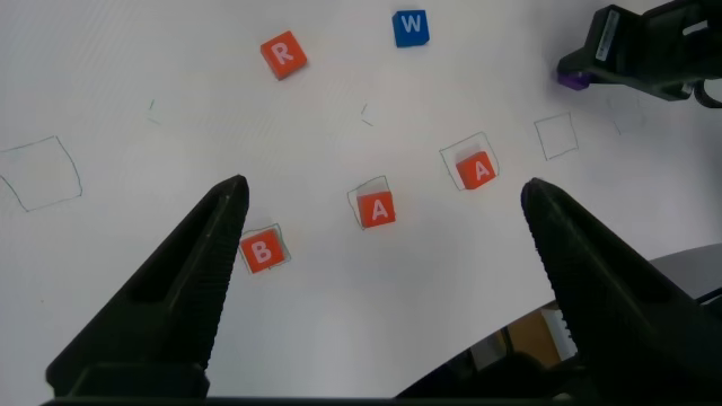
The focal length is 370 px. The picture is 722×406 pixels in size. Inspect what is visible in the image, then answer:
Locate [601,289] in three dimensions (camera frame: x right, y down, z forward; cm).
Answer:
(5.9, 2.1, 8.6)

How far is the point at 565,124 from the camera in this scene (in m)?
0.417

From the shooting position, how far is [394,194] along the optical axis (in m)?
0.361

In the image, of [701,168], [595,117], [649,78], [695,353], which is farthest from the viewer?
[701,168]

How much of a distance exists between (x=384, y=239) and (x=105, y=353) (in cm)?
30.5

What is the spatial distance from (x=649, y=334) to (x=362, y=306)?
295mm

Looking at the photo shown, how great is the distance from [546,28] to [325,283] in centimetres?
37.1

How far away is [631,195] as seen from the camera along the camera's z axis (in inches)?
17.53

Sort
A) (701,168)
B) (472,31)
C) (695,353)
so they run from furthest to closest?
(701,168) > (472,31) > (695,353)

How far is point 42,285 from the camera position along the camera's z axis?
11.10 inches

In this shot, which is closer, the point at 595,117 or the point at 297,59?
the point at 297,59

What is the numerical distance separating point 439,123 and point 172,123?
0.250 m

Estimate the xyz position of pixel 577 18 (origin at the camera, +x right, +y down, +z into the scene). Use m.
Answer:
(0.259, -0.213, 0.419)

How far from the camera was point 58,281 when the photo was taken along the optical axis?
0.934ft

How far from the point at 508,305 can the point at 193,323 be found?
39.0 centimetres

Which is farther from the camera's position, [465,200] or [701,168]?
[701,168]

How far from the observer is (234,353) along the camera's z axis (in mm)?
321

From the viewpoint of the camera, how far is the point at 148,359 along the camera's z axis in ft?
0.202

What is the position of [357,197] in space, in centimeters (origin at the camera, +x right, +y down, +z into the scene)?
(0.3, -0.4, 35.0)

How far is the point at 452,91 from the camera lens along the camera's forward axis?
0.376m

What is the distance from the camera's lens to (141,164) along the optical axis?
0.983 ft

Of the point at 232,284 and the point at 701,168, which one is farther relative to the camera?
the point at 701,168

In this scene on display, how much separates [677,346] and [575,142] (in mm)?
415
